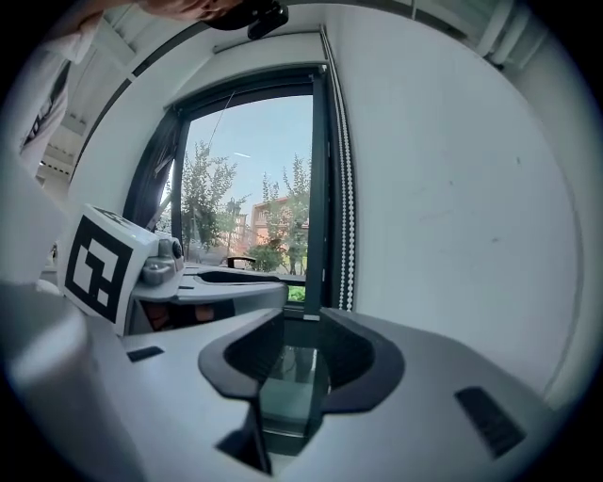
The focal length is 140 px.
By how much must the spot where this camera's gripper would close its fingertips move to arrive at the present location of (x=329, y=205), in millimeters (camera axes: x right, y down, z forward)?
(64, -118, 175)

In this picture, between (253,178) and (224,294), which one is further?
(253,178)

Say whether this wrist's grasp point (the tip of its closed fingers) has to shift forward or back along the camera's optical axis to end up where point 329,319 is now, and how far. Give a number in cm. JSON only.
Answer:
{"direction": "back", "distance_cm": 2.1}

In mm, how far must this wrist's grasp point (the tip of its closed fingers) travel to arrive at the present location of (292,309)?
176

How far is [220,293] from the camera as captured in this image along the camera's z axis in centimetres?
9.5

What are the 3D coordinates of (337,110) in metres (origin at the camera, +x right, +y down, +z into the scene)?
(0.087, -0.302, 0.266)

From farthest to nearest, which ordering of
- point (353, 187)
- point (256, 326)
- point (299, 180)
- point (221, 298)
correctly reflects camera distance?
point (299, 180), point (353, 187), point (221, 298), point (256, 326)

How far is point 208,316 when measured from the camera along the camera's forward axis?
8.9cm

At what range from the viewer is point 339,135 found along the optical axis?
0.838ft

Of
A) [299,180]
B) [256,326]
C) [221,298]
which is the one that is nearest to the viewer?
[256,326]

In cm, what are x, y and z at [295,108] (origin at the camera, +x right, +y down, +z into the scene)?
(-2.3, -51.4, 45.1)

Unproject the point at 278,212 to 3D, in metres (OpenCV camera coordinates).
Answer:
(-0.083, -0.092, 0.505)

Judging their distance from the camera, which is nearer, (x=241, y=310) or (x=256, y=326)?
(x=256, y=326)

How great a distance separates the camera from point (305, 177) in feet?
1.578

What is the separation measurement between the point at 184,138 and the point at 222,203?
437 mm

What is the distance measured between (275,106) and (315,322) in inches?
29.57

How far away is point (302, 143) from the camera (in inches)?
18.39

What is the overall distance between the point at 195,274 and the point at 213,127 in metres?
0.728

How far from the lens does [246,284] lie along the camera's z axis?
0.121m

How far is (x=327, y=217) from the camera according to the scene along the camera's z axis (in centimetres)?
27.5

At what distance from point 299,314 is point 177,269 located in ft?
0.708

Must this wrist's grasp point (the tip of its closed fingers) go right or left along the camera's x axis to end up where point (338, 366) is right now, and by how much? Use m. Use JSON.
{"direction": "right", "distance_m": 0.030}

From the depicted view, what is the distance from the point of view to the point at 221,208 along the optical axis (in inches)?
20.82

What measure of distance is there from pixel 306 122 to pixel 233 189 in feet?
1.264

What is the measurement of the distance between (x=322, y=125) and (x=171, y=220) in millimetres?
737

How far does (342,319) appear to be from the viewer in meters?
0.076
